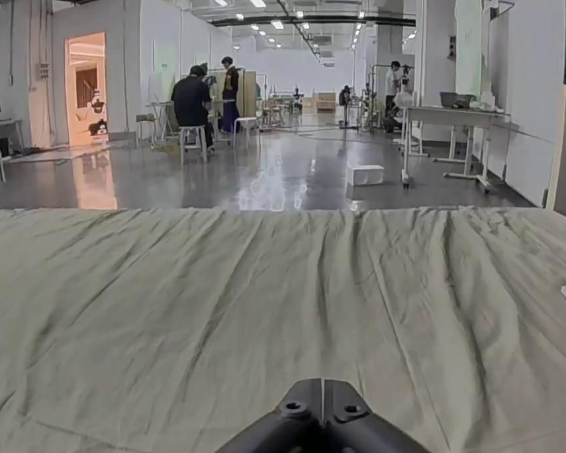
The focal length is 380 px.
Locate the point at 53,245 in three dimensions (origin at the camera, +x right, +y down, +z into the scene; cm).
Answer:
(-55.1, 4.5, 79.9)

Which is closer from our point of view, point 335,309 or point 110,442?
point 110,442

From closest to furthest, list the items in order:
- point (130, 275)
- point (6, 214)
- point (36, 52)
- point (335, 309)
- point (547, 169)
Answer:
1. point (335, 309)
2. point (130, 275)
3. point (6, 214)
4. point (547, 169)
5. point (36, 52)

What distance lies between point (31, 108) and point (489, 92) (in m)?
7.570

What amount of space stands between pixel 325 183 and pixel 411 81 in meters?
4.451

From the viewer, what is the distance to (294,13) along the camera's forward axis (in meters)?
6.952

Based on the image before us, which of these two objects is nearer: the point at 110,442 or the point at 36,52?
the point at 110,442

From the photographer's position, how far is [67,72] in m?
6.442

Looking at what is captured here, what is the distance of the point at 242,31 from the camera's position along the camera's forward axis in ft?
22.699

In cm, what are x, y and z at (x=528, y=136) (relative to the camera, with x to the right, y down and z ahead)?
(195.9, -73.1, 253.3)

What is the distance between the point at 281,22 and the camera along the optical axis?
6754 mm

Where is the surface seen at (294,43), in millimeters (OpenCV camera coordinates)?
(158, -3605, 6863)

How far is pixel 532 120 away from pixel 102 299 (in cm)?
309.2

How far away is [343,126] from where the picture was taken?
22.136ft

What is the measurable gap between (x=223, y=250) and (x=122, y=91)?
7051mm

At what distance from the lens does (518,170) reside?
2.754 meters

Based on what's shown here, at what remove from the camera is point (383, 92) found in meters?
6.717

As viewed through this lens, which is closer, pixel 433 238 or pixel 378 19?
pixel 433 238

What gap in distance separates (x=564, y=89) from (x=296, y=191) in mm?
2524

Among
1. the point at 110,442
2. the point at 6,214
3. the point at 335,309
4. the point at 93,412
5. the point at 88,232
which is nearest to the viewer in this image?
the point at 110,442

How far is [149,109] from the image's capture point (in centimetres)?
670.7

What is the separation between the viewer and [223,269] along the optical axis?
67.7cm

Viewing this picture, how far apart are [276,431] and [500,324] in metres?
0.502
